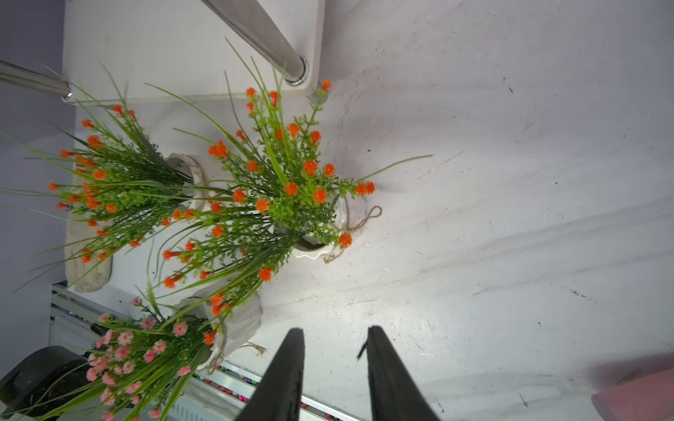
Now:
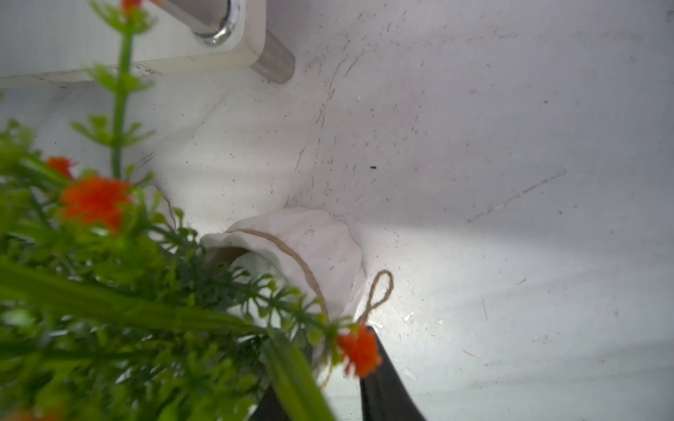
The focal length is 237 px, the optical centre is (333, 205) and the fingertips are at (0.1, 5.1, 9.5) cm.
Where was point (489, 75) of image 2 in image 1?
[427, 103]
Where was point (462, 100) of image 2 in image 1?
[415, 115]
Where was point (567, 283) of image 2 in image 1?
[467, 208]
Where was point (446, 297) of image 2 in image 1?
[407, 221]
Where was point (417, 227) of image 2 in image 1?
[392, 182]
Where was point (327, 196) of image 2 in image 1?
[343, 167]
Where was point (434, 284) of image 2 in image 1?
[401, 214]
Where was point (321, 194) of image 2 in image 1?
[339, 166]
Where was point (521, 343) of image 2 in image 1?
[446, 244]
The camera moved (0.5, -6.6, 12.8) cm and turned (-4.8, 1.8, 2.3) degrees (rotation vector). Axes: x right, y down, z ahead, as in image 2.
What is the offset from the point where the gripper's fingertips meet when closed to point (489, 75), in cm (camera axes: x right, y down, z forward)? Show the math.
In image 1: (427, 103)
Lens distortion: small
Without the rotation = (427, 103) rotated by (4.8, -1.8, -2.3) degrees = (418, 76)
Parallax in x = 418 - 489 = -71 px
Pixels from centre = 418 - 333 = 85 px
Depth = (focal length * move right - pixels from centre * move ahead) / parallax = (237 * 0.5 - 85 * 12.8) / (-71) = (118.5 - 1088) / (-71) = -969.5 / (-71) = 13.7 cm
Right of the camera ≈ 9.1 cm
Down from the camera ≈ -7.0 cm
From the fingertips = (right, down, depth) - fingertips = (9.1, -7.0, 13.7) - (0.1, 5.1, 9.5) = (9.0, -12.1, 4.2) cm
Between the fingers? no
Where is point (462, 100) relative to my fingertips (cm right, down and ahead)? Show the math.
In image 1: (415, 115)
Lens distortion: small
Without the rotation = (415, 115) rotated by (4.8, -1.8, -2.3) degrees = (405, 89)
Parallax in x = 405 - 462 = -57 px
Pixels from centre = 405 - 333 = 72 px
Depth = (focal length * move right - pixels from centre * move ahead) / parallax = (237 * 0.5 - 72 * 12.8) / (-57) = (118.5 - 921.6) / (-57) = -803.1 / (-57) = 14.1 cm
Right of the camera ≈ 7.7 cm
Down from the camera ≈ -5.8 cm
From the fingertips = (right, down, depth) - fingertips = (7.7, -5.8, 14.1) - (0.1, 5.1, 9.5) = (7.6, -10.9, 4.6) cm
Between the fingers? no
